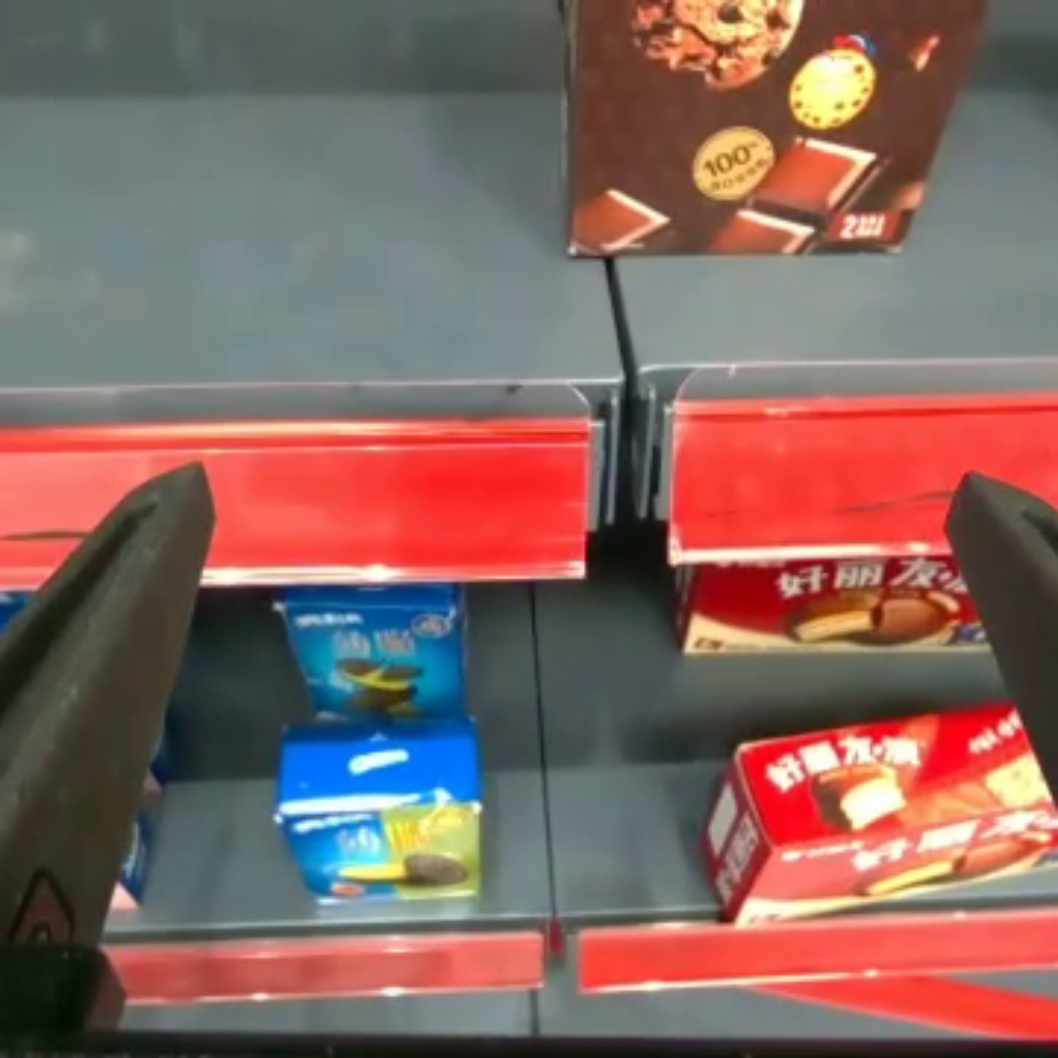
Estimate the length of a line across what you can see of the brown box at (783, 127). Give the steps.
True size ≈ 8.9 cm
Edges: (571, 127), (941, 127)
Size in the image = 941 - 571 = 370 px
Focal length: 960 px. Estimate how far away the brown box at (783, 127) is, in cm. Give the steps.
Distance = focal length × true size / size in the image = 960 × 8.9 / 370 = 23.1 cm
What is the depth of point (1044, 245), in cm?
25.7
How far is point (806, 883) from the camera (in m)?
0.496
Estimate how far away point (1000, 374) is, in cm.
22.9
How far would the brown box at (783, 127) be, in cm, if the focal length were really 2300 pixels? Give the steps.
Distance = focal length × true size / size in the image = 2300 × 8.9 / 370 = 55.3 cm
